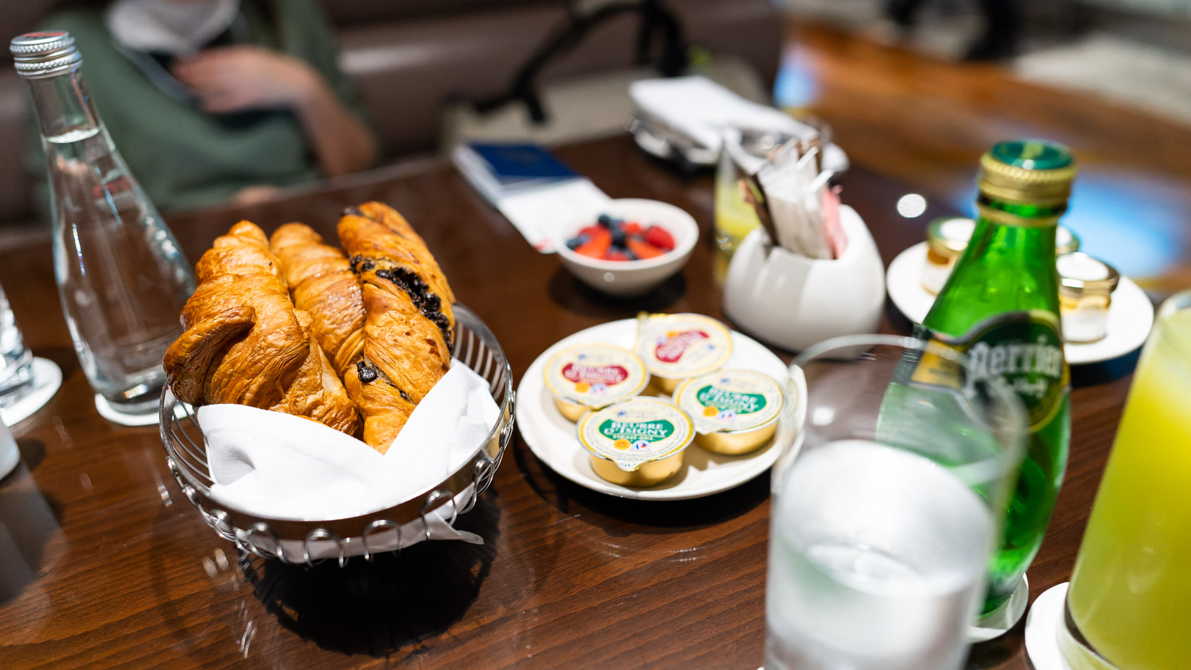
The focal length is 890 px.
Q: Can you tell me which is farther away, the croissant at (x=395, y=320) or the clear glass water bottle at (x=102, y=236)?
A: clear glass water bottle
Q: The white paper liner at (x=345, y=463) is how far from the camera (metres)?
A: 0.388
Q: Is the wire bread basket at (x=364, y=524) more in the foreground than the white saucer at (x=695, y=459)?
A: Yes
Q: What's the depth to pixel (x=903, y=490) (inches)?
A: 12.9
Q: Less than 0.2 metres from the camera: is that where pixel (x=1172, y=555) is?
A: No
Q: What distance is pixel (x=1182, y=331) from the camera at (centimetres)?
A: 30.9
